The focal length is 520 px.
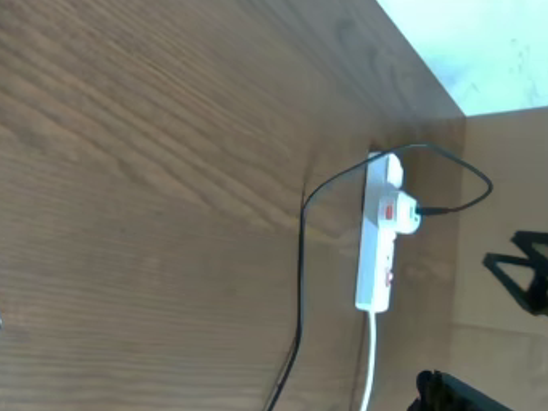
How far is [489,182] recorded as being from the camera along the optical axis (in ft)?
3.476

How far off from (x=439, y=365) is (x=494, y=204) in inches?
12.34

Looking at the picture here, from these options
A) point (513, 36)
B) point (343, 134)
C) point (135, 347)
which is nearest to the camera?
point (135, 347)

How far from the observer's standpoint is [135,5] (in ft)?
1.215

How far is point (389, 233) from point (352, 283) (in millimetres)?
82

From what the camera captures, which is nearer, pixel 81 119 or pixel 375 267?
pixel 81 119

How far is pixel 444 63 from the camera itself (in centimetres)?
91.4

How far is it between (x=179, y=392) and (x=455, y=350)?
29.87 inches

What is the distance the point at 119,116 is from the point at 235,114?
136mm

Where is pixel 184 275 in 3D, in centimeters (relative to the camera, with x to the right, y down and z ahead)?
(-7.3, 5.6, 41.4)

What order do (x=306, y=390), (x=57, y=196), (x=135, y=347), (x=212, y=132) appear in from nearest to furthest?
(x=57, y=196) < (x=135, y=347) < (x=212, y=132) < (x=306, y=390)

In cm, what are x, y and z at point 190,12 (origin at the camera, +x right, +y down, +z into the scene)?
(-6.9, -15.7, 42.0)

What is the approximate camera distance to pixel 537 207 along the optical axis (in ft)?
3.281

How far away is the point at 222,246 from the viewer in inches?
17.90

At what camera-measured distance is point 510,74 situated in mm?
939

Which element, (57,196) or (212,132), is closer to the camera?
(57,196)

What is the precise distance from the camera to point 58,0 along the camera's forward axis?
31.4 centimetres

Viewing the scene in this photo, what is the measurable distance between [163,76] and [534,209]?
0.818m

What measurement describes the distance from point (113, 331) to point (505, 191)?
34.44 inches

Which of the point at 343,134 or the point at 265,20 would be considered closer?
the point at 265,20

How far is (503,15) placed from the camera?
768 millimetres

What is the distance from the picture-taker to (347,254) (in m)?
0.666

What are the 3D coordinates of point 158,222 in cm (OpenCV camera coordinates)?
(-8.9, 1.3, 38.9)
